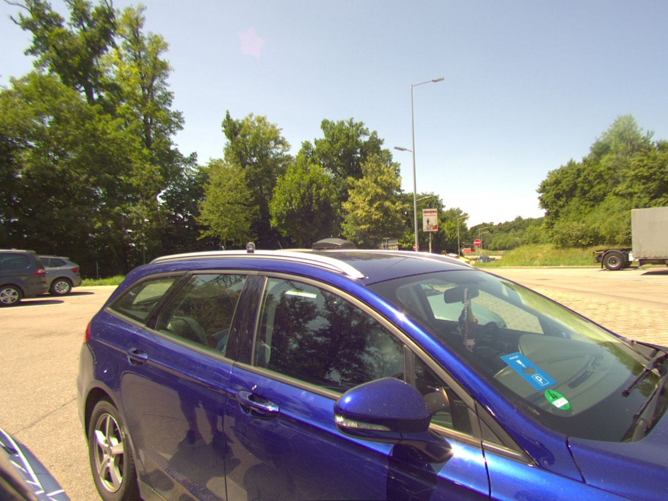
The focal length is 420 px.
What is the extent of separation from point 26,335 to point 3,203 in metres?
20.0

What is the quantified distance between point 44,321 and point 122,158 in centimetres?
2305

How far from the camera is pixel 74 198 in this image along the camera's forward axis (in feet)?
91.7

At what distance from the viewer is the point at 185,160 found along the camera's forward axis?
43996mm

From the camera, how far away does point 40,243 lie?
26372 millimetres

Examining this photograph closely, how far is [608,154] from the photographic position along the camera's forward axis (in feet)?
151

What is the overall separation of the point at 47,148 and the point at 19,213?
4.40 metres

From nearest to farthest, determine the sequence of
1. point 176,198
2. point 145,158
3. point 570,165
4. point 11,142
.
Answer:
point 11,142, point 145,158, point 176,198, point 570,165

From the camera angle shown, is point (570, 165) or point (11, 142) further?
point (570, 165)

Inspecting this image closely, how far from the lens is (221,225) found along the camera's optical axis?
109ft

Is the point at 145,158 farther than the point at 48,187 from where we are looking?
Yes

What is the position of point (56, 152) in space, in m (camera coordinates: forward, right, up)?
(27.36, -17.68, 6.09)

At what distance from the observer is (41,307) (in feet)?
43.4

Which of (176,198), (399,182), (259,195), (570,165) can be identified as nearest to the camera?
(399,182)

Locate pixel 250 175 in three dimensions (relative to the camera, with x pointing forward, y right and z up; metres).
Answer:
(47.11, -9.28, 8.14)

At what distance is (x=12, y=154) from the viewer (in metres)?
26.8

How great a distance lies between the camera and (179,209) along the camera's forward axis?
38.2 metres

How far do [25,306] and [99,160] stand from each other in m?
19.2

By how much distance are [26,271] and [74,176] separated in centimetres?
1479

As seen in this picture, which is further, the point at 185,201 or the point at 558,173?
the point at 558,173

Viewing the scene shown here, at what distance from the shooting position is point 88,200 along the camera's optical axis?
28.3m

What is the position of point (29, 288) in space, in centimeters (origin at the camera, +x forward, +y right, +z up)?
(1346, -949, -116)

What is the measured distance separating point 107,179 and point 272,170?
26.1m
